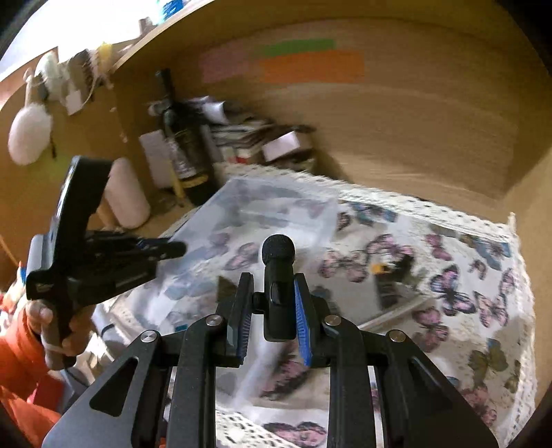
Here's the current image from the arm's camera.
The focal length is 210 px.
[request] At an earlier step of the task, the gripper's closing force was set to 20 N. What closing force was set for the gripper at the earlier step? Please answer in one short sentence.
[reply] The gripper's closing force was set to 20 N.
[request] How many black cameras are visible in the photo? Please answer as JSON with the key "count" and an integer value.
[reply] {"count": 1}
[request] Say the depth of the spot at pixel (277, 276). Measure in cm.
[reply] 12.1 centimeters
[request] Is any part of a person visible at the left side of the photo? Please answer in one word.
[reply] Yes
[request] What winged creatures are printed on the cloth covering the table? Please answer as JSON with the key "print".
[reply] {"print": "butterflies"}
